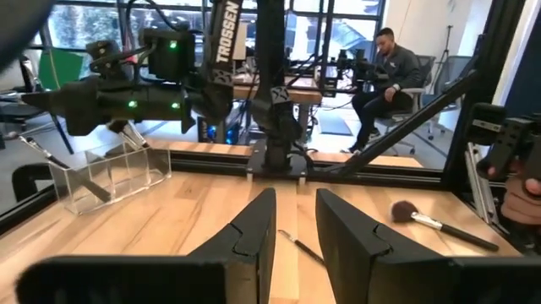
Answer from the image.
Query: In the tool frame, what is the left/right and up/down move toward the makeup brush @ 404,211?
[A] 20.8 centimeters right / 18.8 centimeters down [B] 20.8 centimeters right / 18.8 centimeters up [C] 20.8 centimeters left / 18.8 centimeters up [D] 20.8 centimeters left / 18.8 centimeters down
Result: [A] 20.8 centimeters right / 18.8 centimeters down
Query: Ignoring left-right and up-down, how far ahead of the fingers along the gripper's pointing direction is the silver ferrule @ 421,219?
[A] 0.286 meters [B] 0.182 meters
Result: [A] 0.286 meters
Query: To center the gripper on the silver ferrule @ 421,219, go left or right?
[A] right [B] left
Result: [A] right
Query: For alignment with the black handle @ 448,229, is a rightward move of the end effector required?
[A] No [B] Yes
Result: [B] Yes
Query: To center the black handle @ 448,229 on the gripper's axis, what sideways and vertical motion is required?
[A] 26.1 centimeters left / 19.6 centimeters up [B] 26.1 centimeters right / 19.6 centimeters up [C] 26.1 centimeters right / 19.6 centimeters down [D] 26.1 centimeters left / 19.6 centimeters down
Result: [C] 26.1 centimeters right / 19.6 centimeters down
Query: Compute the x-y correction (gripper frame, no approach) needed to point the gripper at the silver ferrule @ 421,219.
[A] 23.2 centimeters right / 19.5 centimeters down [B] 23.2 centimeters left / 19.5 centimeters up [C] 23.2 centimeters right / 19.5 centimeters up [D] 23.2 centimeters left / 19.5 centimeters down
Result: [A] 23.2 centimeters right / 19.5 centimeters down
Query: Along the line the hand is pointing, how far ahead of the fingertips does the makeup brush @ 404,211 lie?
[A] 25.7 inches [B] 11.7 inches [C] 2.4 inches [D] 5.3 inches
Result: [B] 11.7 inches
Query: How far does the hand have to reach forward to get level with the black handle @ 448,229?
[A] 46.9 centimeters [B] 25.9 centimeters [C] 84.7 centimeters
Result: [B] 25.9 centimeters
